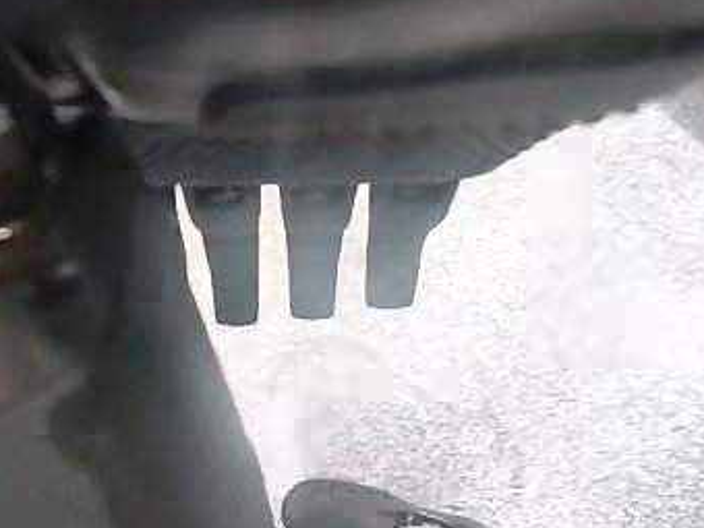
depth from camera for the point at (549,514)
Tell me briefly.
About 21.5 inches.
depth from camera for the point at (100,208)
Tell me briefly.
About 2.2 inches.
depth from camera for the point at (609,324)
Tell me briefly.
About 23.1 inches.
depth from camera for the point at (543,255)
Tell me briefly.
About 23.9 inches.
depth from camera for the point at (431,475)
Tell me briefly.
About 22.0 inches.
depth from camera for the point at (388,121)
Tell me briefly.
About 2.5 inches.
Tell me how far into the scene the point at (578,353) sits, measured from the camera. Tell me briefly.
The camera is 22.9 inches from the point at (578,353).
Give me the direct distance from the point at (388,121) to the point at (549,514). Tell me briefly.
Looks like 22.0 inches.
